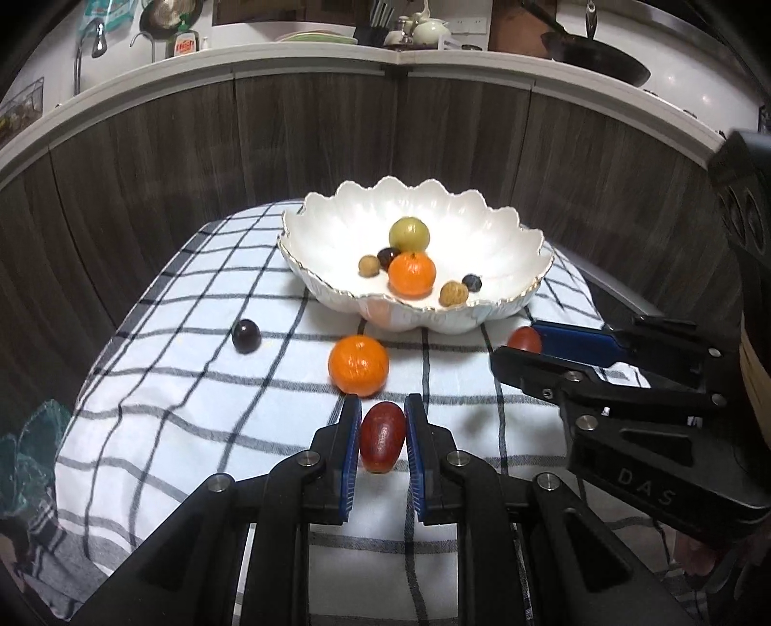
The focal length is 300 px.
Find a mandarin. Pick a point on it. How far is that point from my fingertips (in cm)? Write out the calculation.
Where the fingertips would meet: at (380, 404), depth ~ 13.1 cm
Mandarin: at (357, 364), depth ~ 19.6 cm
Forward = object depth - fingertip depth = 19.6 - 13.1 = 6.5 cm
Right of the fingertips ~ -1.6 cm
Down from the fingertips ~ -1.0 cm
Total distance = sqrt(forward**2 + right**2 + down**2) = sqrt(6.5**2 + (-1.6)**2 + (-1.0)**2) = 6.8 cm
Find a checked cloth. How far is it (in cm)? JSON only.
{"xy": [172, 409], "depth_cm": 18.1}
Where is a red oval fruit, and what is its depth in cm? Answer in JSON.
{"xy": [384, 426], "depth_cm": 10.7}
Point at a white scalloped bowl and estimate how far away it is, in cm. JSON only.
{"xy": [322, 242], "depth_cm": 33.2}
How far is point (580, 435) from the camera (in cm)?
6.6
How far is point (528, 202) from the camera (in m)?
0.538
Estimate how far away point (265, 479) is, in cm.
7.1
